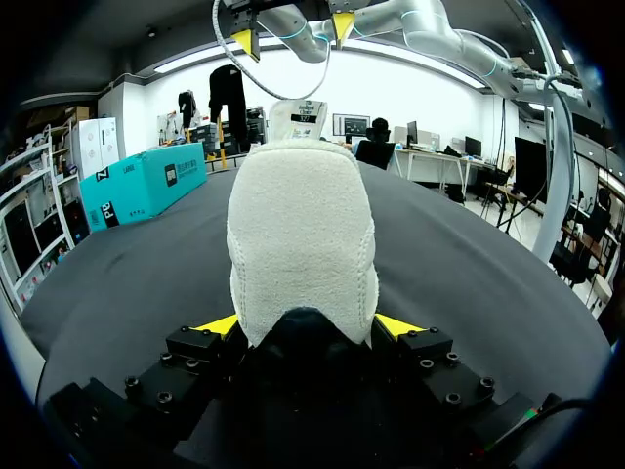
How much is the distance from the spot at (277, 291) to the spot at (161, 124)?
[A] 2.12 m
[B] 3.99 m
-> [B]
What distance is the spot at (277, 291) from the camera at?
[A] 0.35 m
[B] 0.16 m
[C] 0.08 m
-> [C]
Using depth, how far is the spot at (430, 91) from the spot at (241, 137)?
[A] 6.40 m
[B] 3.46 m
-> [B]
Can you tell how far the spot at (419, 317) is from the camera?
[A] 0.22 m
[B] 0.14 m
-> [B]
